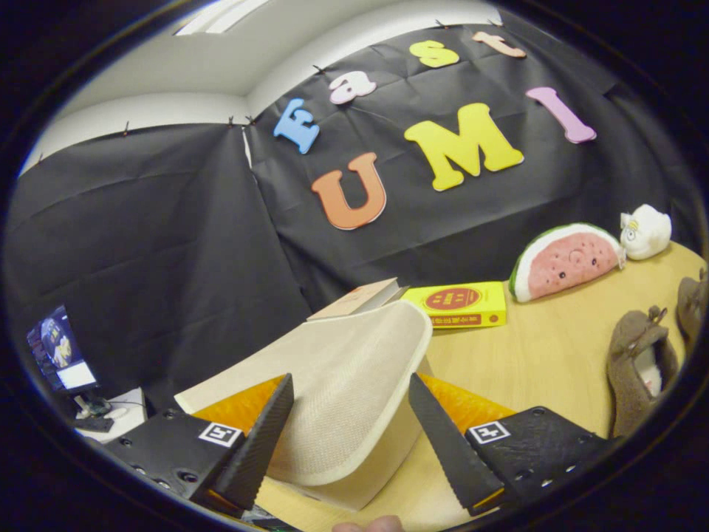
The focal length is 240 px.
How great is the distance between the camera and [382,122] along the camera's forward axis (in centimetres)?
79.1

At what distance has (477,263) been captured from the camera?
0.758 meters

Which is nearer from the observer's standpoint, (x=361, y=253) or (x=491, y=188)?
(x=491, y=188)

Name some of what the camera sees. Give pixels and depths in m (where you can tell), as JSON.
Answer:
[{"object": "white plush", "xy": [647, 231]}, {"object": "wooden table", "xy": [543, 362], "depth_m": 0.238}, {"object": "yellow book", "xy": [461, 304], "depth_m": 0.485}, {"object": "tan-covered book", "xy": [357, 298]}, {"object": "beige fabric storage box", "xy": [371, 485]}, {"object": "watermelon plush", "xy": [569, 263]}]

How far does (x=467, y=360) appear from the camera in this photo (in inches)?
13.71

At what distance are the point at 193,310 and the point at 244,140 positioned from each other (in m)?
1.149

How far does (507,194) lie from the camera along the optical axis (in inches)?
25.59

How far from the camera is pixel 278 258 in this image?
1136 millimetres

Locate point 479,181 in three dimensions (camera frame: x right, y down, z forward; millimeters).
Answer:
(430, -337, 689)

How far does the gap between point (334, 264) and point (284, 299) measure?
1.025ft

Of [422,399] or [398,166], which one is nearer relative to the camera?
[422,399]

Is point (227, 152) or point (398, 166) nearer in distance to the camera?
point (398, 166)

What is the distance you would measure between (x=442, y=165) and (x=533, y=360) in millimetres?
756

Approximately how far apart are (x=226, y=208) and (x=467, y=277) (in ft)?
3.676

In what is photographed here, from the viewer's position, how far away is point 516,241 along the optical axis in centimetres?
67.0

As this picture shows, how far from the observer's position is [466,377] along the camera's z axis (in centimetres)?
30.1

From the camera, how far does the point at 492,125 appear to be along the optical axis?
593mm

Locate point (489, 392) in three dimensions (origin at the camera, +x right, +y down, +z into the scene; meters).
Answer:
(0.187, 0.201, 0.243)
